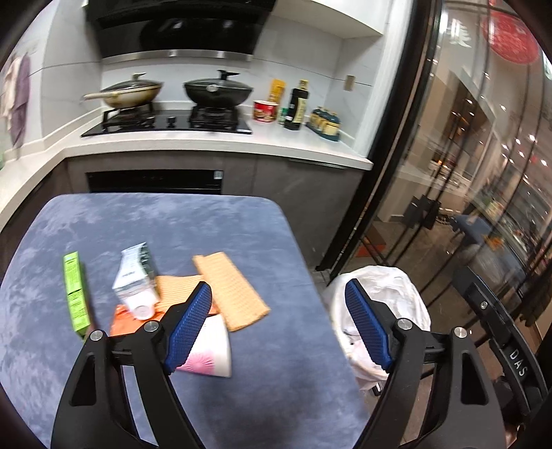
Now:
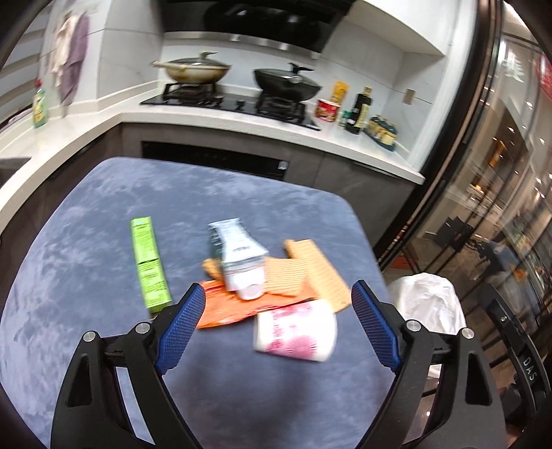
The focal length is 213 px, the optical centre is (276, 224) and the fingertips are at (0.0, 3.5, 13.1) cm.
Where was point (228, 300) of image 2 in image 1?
[133, 320]
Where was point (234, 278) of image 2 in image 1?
[127, 301]
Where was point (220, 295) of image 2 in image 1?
[128, 316]
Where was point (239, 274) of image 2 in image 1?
[130, 297]
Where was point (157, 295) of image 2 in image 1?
[81, 320]
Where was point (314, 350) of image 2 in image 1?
[211, 366]
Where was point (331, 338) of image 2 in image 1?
[224, 354]
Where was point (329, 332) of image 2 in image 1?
[223, 348]
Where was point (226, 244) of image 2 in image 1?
[120, 270]
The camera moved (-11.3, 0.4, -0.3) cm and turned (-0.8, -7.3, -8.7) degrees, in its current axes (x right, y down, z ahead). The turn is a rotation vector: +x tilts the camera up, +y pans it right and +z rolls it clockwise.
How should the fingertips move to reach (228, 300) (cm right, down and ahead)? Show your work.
Same point in image 1: (133, 320)
Lens distortion: too large to triangulate
Depth ~ 22.4 cm
Right of the camera ~ -5.4 cm
Down from the camera ~ 8.5 cm
From the fingertips = (right, down, depth) - fingertips = (-5.4, 8.5, 22.4) - (0.0, 3.5, 13.1) = (-5.4, 5.0, 9.3) cm
Between the fingers? no
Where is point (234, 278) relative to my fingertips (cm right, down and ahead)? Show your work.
Same point in image 1: (127, 301)
Lens distortion: too large to triangulate
Depth ~ 20.9 cm
Right of the camera ~ -4.3 cm
Down from the camera ~ 5.5 cm
From the fingertips = (right, down, depth) - fingertips = (-4.3, 5.5, 20.9) - (0.0, 3.5, 13.1) = (-4.3, 2.0, 7.8) cm
Between the fingers? no
